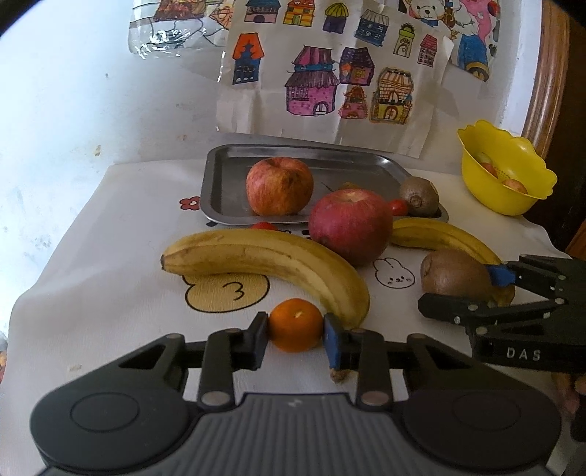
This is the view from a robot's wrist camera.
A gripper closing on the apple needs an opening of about seven centimetres.
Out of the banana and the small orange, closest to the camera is the small orange.
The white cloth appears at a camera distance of twenty-two centimetres.
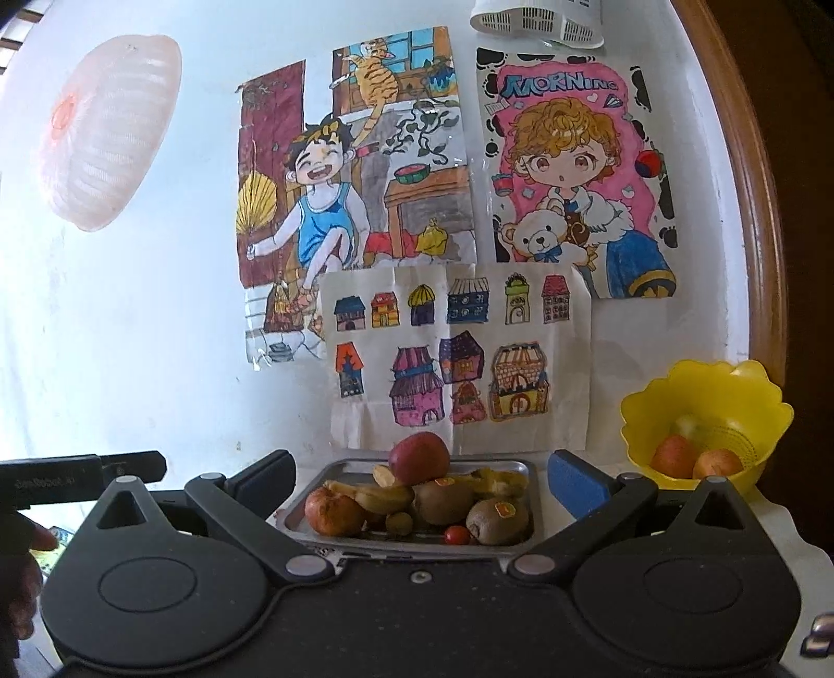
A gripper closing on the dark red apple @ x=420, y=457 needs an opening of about seven centimetres.
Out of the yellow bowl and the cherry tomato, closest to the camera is the cherry tomato.
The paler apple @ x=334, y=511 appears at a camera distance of thirty-nine centimetres.
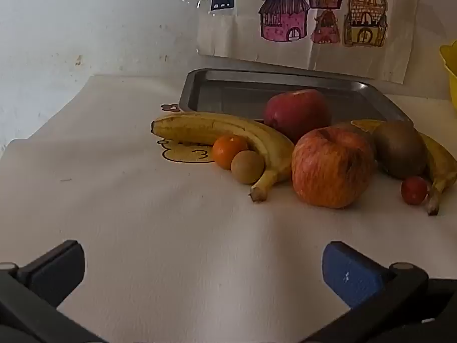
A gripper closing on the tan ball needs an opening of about three centimetres.
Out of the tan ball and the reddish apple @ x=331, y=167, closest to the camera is the reddish apple.
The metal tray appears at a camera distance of fifty-seven centimetres.
